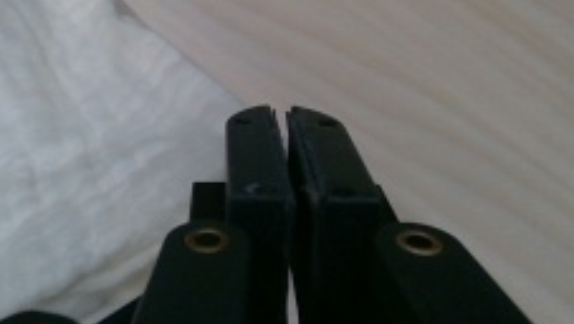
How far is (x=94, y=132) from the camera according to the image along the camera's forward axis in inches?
6.77

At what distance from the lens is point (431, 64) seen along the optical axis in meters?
0.202

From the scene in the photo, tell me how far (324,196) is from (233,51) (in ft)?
0.414

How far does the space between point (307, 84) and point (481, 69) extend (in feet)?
0.212

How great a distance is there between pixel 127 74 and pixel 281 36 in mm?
57

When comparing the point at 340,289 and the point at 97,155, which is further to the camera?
the point at 97,155

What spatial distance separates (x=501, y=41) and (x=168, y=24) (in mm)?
124

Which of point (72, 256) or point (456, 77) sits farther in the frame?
point (456, 77)

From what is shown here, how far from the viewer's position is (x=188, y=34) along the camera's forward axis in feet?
0.628

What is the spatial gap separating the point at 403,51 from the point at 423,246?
14.0 centimetres

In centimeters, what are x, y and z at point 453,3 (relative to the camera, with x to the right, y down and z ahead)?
(6.4, -6.1, 21.5)

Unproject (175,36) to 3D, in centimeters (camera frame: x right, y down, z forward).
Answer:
(-4.0, -4.5, 19.0)

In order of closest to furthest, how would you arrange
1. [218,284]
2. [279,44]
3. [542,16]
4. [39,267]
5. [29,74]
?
1. [218,284]
2. [39,267]
3. [29,74]
4. [279,44]
5. [542,16]

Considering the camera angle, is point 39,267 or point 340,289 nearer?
point 340,289

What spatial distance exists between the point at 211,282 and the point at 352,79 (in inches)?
5.57

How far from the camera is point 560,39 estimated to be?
215 millimetres

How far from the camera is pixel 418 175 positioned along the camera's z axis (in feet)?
0.605

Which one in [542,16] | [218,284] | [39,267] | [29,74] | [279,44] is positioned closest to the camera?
[218,284]

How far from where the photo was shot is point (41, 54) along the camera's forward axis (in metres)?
0.179

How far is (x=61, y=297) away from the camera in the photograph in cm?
15.2

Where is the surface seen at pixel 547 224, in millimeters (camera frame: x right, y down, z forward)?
(81, 19, 185)

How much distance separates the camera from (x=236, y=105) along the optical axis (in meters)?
0.184

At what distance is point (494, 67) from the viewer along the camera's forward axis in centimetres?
20.6
